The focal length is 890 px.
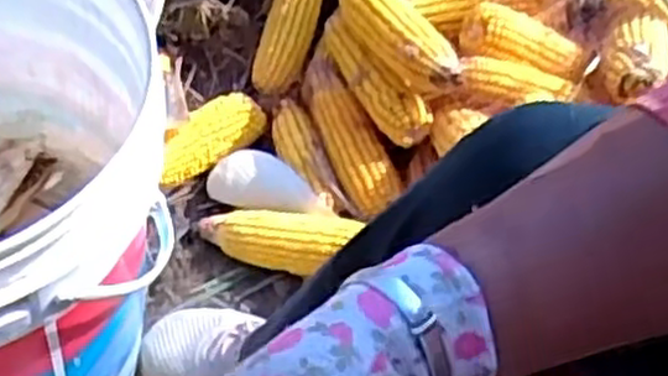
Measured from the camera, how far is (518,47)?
0.869 m

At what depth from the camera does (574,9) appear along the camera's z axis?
1021 mm

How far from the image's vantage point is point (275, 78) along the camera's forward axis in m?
0.960

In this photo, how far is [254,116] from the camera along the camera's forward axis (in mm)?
937

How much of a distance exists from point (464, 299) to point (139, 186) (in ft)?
0.836

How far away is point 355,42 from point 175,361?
36.4cm

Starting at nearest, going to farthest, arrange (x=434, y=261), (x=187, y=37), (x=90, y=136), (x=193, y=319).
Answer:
(x=434, y=261) → (x=90, y=136) → (x=193, y=319) → (x=187, y=37)

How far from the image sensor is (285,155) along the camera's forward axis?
904mm

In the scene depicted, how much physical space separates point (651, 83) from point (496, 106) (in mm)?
133

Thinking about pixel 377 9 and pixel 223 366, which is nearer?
pixel 223 366

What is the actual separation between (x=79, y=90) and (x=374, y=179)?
0.302m

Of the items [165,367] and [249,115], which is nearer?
[165,367]

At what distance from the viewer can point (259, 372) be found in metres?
0.283

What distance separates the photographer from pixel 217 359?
74.6 centimetres

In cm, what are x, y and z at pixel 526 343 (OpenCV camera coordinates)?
(7.2, 5.8, 33.9)

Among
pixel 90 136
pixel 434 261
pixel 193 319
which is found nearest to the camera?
pixel 434 261

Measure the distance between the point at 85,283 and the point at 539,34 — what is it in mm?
548

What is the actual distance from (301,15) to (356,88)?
0.439 feet

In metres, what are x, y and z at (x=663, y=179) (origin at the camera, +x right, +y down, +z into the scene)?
(0.120, -0.003, 0.334)

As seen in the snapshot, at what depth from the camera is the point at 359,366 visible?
283 millimetres

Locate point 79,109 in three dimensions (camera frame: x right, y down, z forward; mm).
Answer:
(-205, -63, 709)

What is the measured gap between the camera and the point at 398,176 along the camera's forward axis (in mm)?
859

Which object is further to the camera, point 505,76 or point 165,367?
point 505,76
